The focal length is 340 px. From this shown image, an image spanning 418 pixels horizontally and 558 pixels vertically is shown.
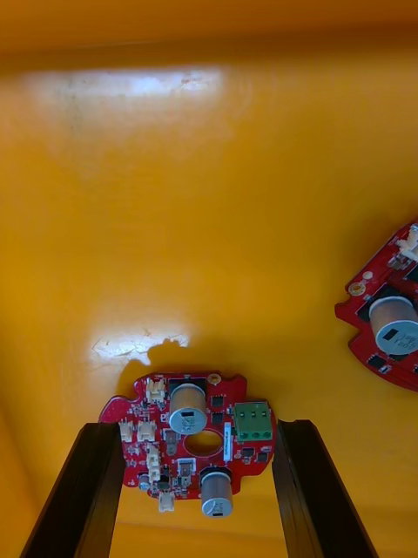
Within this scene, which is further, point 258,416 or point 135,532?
point 135,532

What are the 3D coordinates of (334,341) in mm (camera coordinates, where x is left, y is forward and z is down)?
(-58, 147, 30)

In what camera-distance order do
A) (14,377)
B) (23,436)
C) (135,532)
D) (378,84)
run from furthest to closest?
(135,532) → (23,436) → (14,377) → (378,84)

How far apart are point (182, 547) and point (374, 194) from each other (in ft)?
0.778

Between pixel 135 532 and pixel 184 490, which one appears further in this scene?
pixel 135 532

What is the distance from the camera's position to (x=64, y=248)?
0.478 feet

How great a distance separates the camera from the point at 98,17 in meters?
0.102

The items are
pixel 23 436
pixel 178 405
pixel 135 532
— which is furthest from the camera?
pixel 135 532

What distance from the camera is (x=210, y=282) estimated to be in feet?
0.470

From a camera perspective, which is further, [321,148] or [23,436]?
[23,436]

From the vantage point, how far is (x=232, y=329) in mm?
151

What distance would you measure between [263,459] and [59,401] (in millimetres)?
113

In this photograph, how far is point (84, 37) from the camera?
11.0 centimetres

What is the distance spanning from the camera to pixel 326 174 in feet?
0.392

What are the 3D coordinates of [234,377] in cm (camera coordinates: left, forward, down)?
(-1.6, 15.8, 4.9)

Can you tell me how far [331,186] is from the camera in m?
0.121

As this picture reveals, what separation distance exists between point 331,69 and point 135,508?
25.8 cm

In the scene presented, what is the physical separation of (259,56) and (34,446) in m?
0.234

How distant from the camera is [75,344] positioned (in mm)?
167

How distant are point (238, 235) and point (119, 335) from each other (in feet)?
0.244

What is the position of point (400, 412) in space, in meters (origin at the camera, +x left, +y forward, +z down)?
(-0.094, 0.159, 0.067)

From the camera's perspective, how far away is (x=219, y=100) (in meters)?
0.114
